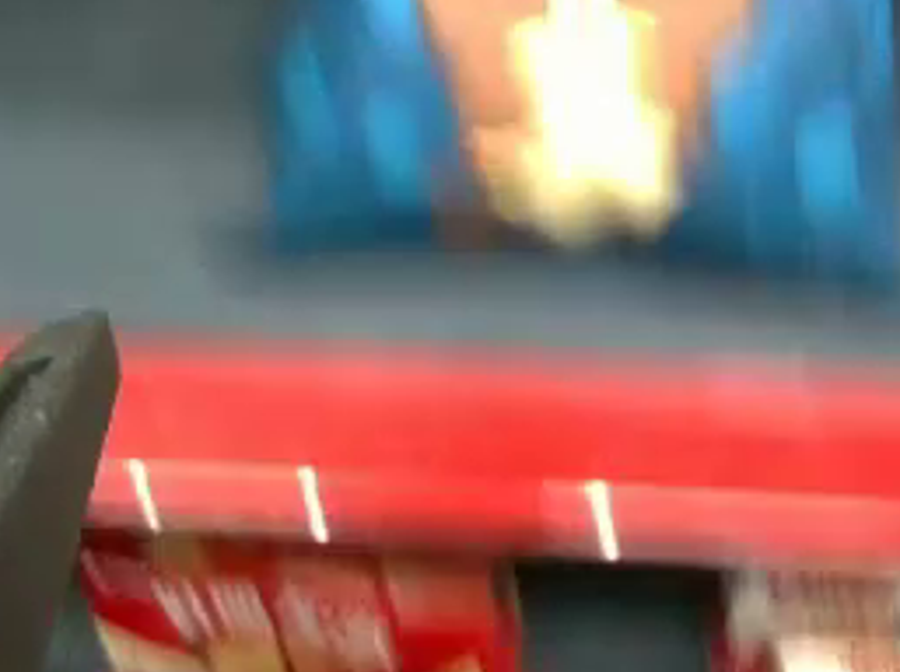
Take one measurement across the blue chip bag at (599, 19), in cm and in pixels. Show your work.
True span ≈ 14.9 cm
Edge pixels: (299, 17), (891, 21)
Span in pixels = √((891 − 299)² + (21 − 17)²) = 592 px
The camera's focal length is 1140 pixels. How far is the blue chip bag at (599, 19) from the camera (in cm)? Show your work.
Depth = focal length × true span ÷ span in pixels = 1140 × 14.9 ÷ 592 = 28.7 cm
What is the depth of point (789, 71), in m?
0.280
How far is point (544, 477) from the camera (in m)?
0.311
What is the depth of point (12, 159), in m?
0.353
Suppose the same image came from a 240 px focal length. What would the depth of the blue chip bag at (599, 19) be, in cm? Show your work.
Depth = focal length × true span ÷ span in pixels = 240 × 14.9 ÷ 592 = 6.0 cm
